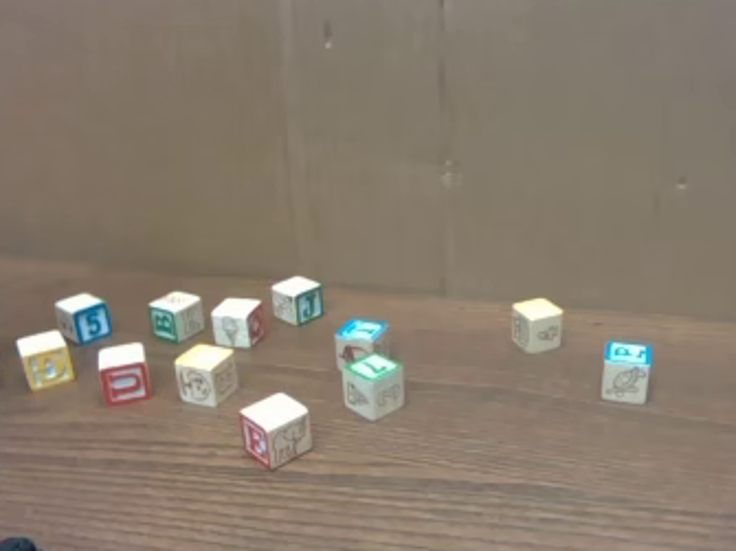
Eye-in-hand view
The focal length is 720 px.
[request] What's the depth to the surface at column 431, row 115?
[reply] about 59.3 cm
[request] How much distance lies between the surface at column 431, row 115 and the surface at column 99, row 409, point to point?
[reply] about 33.9 cm
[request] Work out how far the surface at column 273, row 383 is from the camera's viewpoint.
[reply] about 51.7 cm
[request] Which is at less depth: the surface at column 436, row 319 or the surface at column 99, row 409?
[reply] the surface at column 99, row 409
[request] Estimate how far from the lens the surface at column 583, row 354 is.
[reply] about 52.8 cm
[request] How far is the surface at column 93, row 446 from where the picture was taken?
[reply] about 45.7 cm
